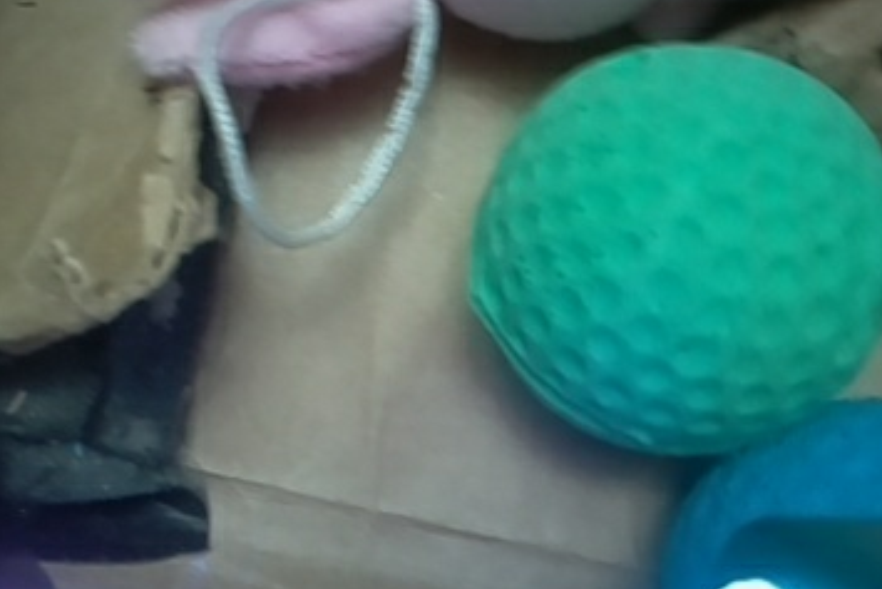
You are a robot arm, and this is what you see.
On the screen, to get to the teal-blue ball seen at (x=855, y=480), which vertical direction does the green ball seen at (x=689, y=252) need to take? Down.
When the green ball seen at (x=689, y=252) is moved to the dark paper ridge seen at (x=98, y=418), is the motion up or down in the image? Down.
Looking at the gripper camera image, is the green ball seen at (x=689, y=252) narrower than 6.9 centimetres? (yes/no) Yes.
